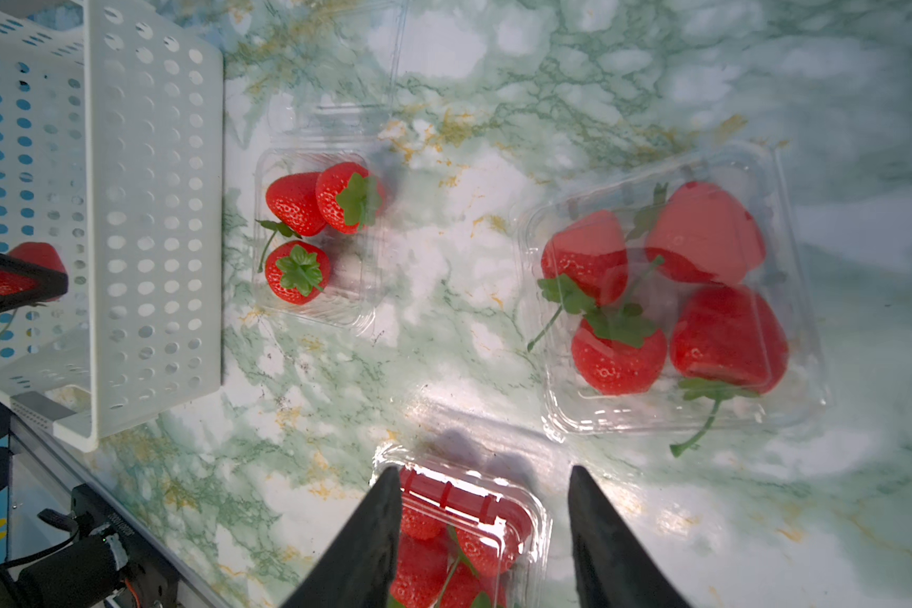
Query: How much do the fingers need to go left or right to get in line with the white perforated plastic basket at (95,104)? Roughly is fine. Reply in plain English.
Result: 23 centimeters left, more or less.
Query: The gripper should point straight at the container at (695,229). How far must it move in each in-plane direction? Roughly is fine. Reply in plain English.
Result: Move 8 centimeters right and 4 centimeters up.
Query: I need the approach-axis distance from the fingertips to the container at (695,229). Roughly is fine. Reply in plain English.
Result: Approx. 7 centimeters.
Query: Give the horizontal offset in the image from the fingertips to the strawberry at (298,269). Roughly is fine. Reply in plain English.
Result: Roughly 11 centimeters left for the strawberry at (298,269).
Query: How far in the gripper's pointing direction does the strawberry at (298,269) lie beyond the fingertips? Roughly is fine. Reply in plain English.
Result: Around 14 centimeters to go.
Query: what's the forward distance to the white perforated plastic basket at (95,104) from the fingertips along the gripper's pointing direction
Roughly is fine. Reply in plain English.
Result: 17 centimeters.
